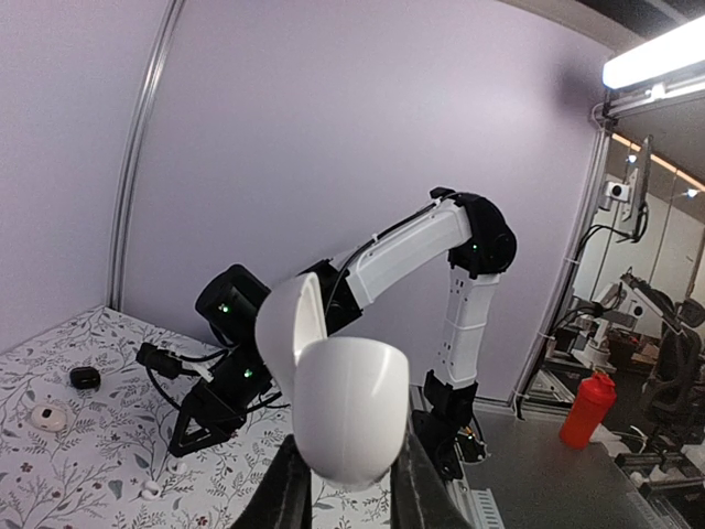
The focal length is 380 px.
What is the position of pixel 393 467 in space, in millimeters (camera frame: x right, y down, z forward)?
(10, 46, 74)

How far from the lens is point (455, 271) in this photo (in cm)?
52.8

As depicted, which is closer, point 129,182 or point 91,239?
point 91,239

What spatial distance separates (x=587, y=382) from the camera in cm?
67.4

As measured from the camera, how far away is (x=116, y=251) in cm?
78.4

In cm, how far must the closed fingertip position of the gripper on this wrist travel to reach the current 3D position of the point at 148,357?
35.9

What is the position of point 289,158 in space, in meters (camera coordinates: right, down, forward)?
(-0.124, -0.208, 0.748)

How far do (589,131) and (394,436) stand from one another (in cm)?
88.6

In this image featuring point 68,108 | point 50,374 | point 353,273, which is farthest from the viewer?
point 68,108

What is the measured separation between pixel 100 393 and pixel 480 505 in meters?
0.62

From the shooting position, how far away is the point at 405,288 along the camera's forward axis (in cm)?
79.2

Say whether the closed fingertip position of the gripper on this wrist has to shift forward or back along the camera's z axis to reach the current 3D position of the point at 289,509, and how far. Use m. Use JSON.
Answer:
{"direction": "back", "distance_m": 0.031}

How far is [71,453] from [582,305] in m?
1.00

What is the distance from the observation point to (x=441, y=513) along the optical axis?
0.06 metres

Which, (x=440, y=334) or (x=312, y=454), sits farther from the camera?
(x=440, y=334)

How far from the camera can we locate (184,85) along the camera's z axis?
730 millimetres

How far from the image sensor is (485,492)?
0.50m

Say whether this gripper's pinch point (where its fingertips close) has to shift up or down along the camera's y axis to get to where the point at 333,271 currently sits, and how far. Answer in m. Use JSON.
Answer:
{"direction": "up", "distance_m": 0.038}

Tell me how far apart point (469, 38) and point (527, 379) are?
78.3cm

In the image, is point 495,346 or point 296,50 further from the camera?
point 495,346

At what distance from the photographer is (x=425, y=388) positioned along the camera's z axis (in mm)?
607

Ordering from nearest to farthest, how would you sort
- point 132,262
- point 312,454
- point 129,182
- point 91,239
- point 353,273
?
point 312,454 < point 353,273 < point 91,239 < point 129,182 < point 132,262

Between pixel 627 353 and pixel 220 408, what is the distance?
5593mm

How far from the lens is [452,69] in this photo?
27.36 inches

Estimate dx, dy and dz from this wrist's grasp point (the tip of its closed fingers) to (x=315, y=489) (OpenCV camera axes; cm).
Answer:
(-4.7, 26.5, 35.6)

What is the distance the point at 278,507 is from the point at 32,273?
73.4 centimetres

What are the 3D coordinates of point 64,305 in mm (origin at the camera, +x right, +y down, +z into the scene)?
(-603, 98, 635)
